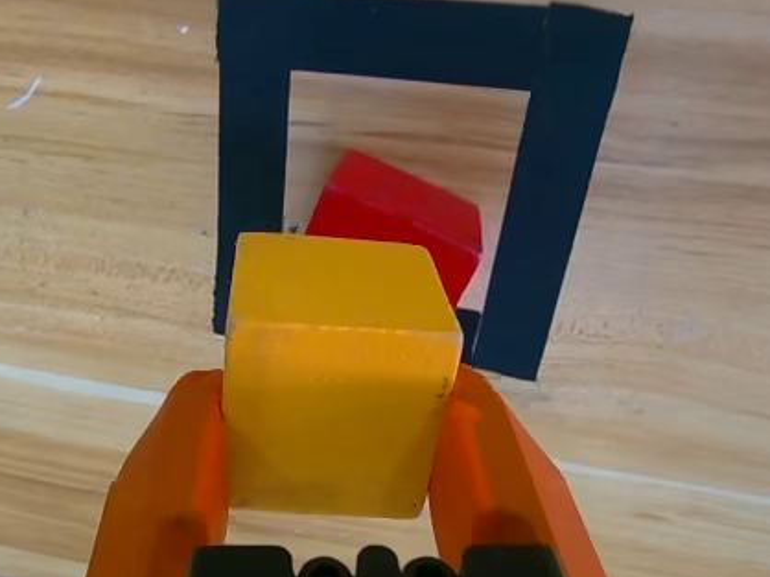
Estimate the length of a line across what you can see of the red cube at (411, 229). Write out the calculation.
True size ≈ 4.0 cm
Opposite edges: (324, 184), (480, 264)
Apparent size = √((480 - 324)² + (264 - 184)²) = 175 px
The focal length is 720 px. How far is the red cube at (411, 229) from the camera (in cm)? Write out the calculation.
Distance = focal length × true size / apparent size = 720 × 4.0 / 175 = 16.5 cm
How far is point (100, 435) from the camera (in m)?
0.27
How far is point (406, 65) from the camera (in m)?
0.19
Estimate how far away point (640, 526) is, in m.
0.24
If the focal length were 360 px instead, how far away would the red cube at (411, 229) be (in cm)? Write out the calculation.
Distance = focal length × true size / apparent size = 360 × 4.0 / 175 = 8.2 cm
